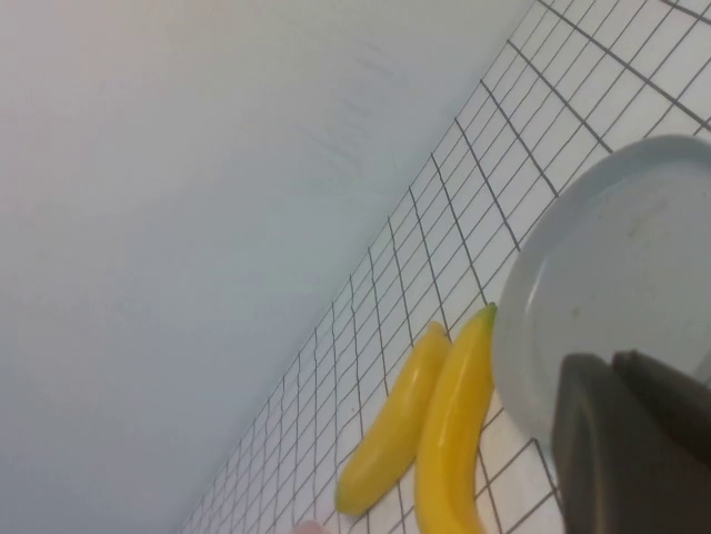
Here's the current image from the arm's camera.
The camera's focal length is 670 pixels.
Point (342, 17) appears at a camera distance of 28.9 in.
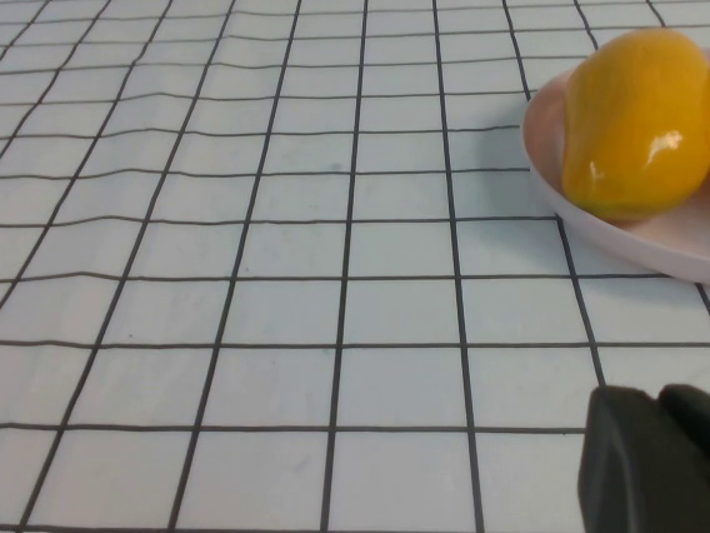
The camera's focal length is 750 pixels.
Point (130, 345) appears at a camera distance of 12.1 in.
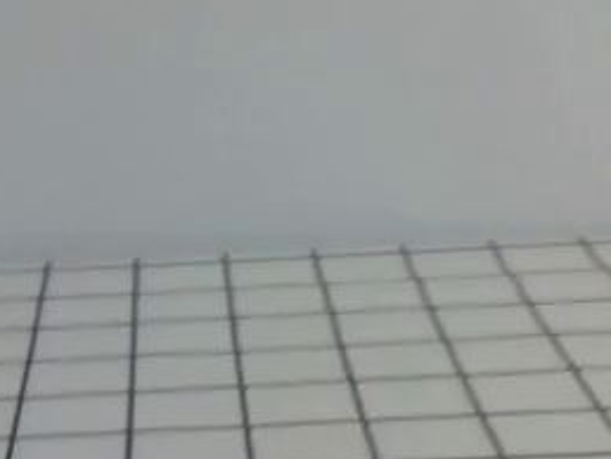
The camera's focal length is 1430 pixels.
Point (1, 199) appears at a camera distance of 30.0 in.
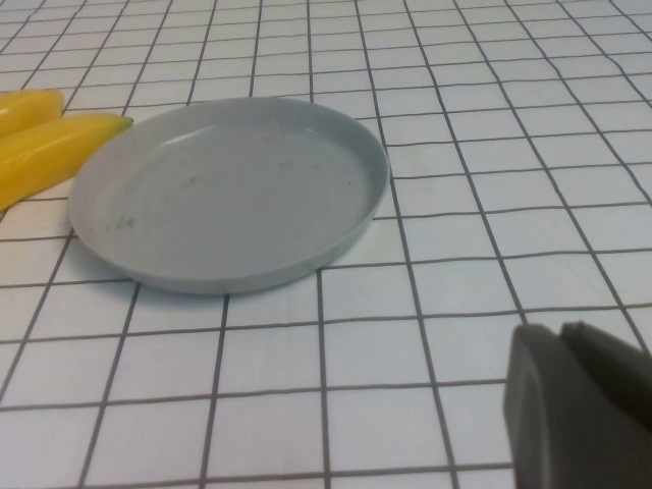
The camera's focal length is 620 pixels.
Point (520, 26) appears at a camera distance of 22.6 in.
